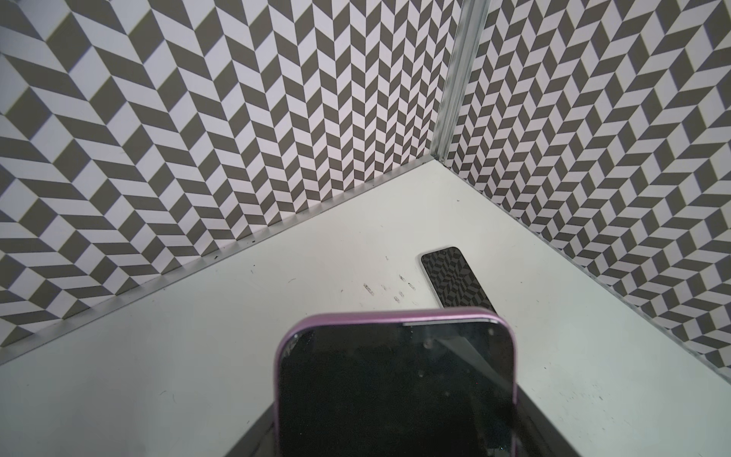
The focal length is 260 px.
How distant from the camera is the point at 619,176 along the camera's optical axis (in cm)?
35.9

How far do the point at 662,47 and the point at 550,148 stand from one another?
0.526 ft

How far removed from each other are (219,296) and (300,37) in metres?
0.32

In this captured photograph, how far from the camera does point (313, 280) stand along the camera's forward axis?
0.38 m

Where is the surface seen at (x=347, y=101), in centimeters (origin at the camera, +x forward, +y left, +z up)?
(40.0, 2.4, 17.7)

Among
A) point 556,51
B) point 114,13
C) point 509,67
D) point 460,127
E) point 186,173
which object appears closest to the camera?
point 114,13

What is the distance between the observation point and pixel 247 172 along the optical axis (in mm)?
372

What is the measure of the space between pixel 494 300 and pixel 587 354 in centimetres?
13.5

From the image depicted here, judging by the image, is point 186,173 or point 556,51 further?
point 556,51

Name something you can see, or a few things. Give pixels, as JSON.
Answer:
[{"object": "phone", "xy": [396, 388]}]

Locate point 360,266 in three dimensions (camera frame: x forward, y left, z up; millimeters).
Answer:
(392, 5, -56)

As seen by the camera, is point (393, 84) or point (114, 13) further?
point (393, 84)

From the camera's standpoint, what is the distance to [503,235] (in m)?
0.45

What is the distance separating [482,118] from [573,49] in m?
0.17

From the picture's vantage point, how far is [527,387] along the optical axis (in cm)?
29.0

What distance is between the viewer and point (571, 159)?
0.40 metres

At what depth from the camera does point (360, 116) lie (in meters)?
0.43

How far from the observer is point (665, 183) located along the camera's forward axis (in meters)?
0.32
